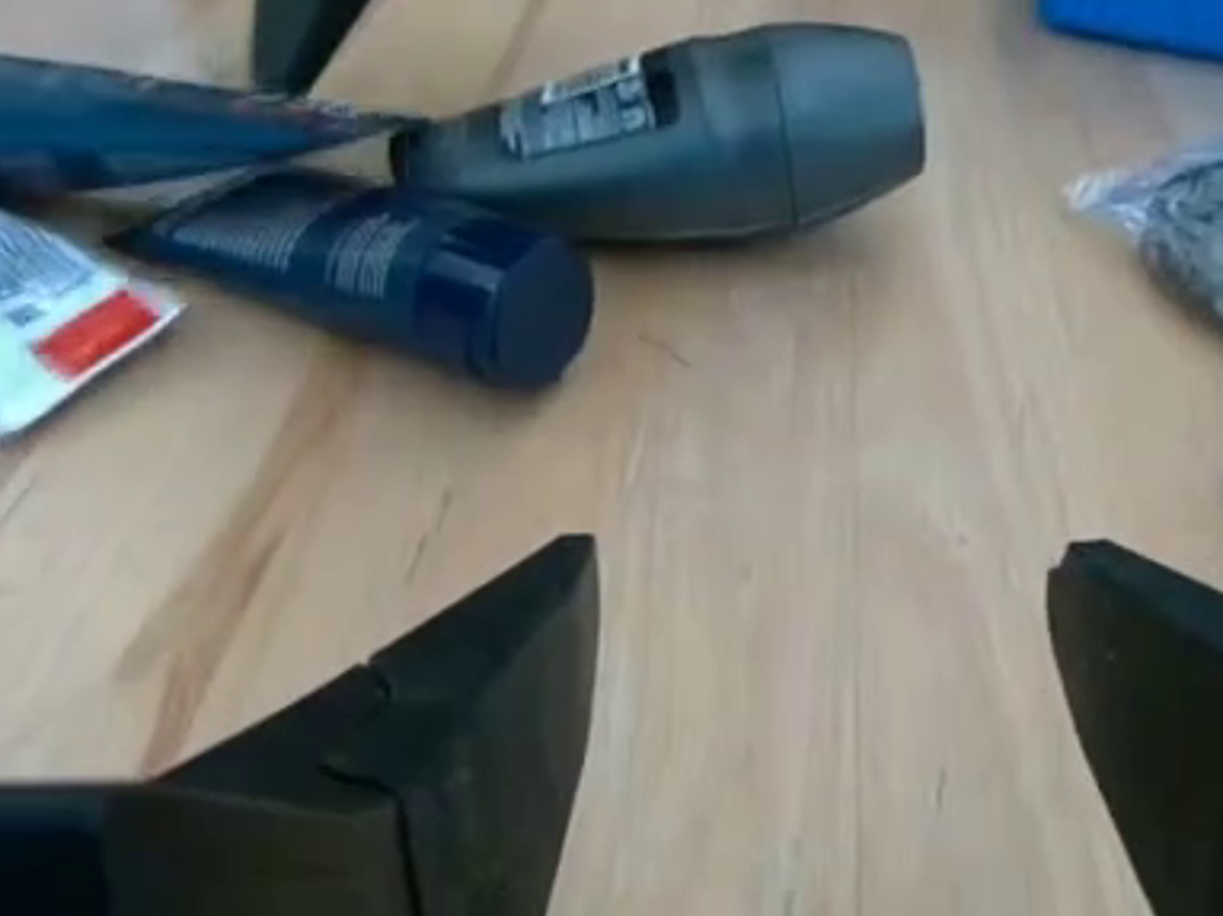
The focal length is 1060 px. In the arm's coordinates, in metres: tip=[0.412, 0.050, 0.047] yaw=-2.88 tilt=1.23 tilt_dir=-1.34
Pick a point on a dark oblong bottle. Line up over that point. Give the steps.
Dark oblong bottle: pixel (688, 129)
Spot straight below the gripper: (771, 811)
Error right in the image ≈ -0.015 m
Error up in the image ≈ 0.120 m
Image right, in the arm's axes = (cos(yaw), sin(yaw)) = (cos(-2.88), sin(-2.88)) = (-0.966, -0.259)
Image up, in the arm's axes = (-sin(yaw), cos(yaw)) = (0.259, -0.966)
Move = error right × image right + error up × image up = -0.015 × (-0.966, -0.259) + 0.120 × (0.259, -0.966) = (0.046, -0.112) m
New position = tip + move = (0.412, 0.050) + (0.046, -0.112) = (0.458, -0.062) m
Length of the move = √(0.046² + (-0.112)²) = 0.121 m
Already lined up (within 0.02 m)? 0.121 ≥ 0.02, so no
